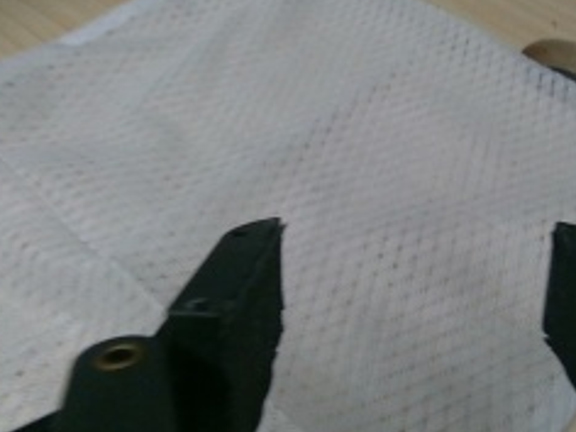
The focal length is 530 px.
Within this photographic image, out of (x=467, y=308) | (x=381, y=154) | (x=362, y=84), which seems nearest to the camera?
(x=467, y=308)

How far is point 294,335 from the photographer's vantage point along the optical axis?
17.6 centimetres

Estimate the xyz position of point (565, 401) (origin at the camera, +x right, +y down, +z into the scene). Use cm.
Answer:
(8.7, 5.9, 15.6)

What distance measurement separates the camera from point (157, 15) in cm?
28.9

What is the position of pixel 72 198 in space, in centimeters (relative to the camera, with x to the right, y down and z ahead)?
(-8.2, -0.7, 21.8)

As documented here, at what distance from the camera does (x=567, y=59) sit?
0.261 meters

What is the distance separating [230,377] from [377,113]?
18.5 cm

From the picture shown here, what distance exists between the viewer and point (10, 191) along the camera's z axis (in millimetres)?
223

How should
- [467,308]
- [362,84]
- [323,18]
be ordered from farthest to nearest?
[323,18] > [362,84] > [467,308]

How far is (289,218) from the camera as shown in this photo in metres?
0.206

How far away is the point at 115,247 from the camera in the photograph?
0.655ft

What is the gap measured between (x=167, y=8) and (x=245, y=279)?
25.0 cm

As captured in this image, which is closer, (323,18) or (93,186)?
(93,186)

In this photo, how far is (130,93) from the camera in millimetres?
253

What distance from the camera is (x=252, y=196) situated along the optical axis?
21.3 cm

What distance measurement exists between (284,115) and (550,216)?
121 mm

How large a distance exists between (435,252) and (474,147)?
5.9cm

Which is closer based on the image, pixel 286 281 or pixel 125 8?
pixel 286 281

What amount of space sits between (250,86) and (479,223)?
0.123 metres

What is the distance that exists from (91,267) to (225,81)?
10.9 cm

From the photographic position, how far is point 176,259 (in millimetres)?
196

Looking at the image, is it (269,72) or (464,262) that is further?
(269,72)

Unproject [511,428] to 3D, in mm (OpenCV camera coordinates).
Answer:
(68, 65, 153)
